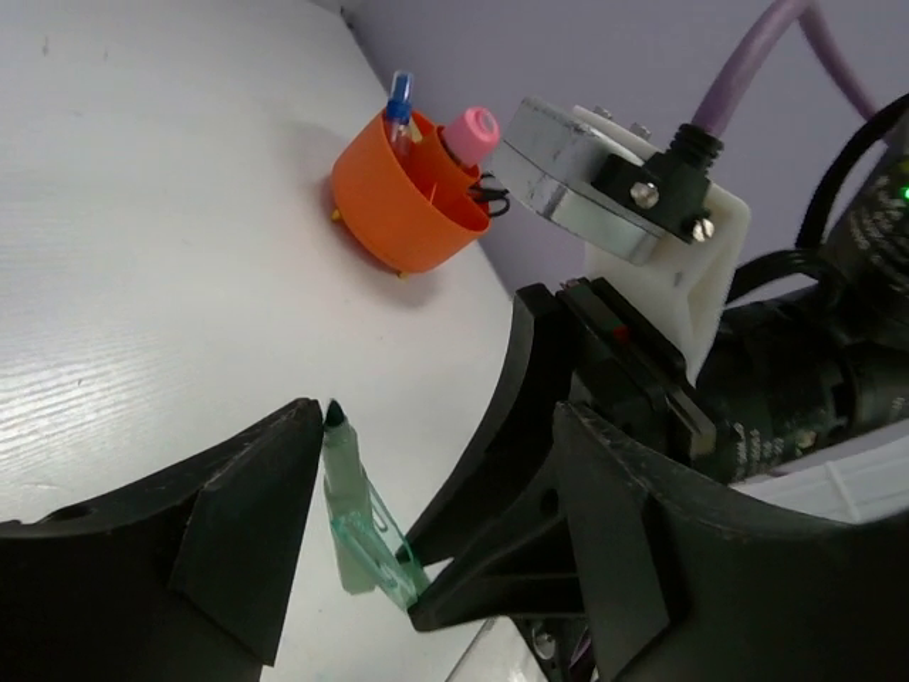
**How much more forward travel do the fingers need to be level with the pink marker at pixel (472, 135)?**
Approx. 369 millimeters.

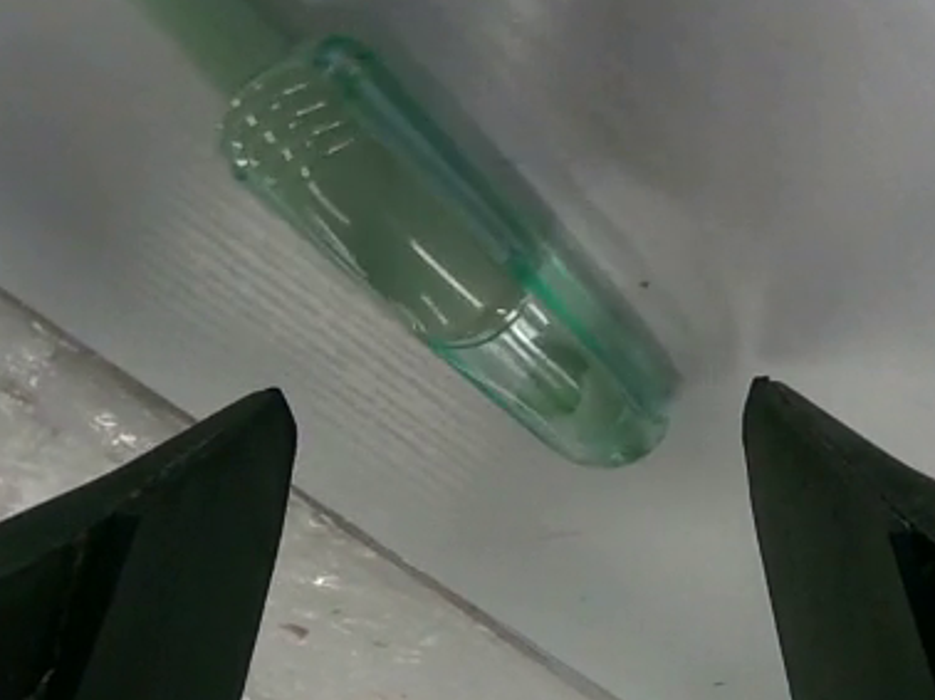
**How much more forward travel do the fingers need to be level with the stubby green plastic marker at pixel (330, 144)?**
Approx. 22 millimeters.

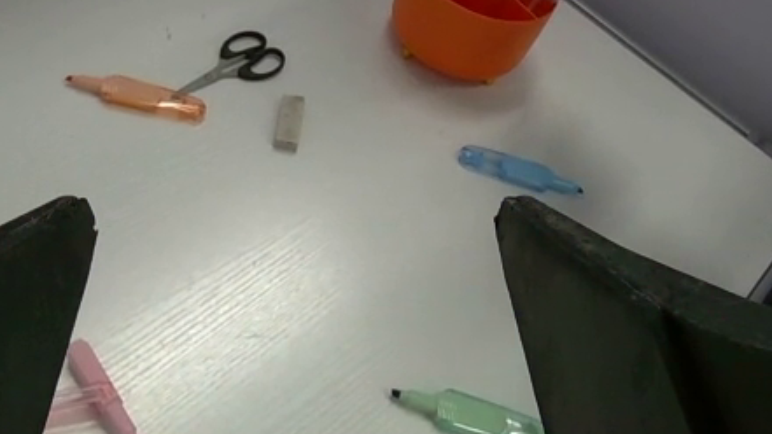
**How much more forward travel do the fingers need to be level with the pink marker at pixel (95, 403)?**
Approx. 50 millimeters.

